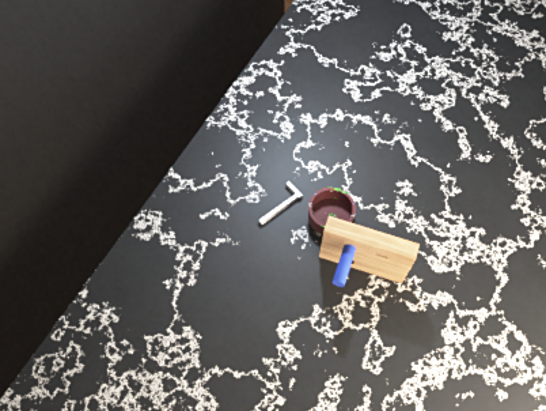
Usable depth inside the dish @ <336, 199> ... 0.9 inches
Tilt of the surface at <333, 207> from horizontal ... 1°
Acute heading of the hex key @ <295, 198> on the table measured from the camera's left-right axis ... 39°
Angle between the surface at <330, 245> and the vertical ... 0°
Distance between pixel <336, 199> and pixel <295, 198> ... 2.5 inches
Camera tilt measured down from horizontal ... 61°
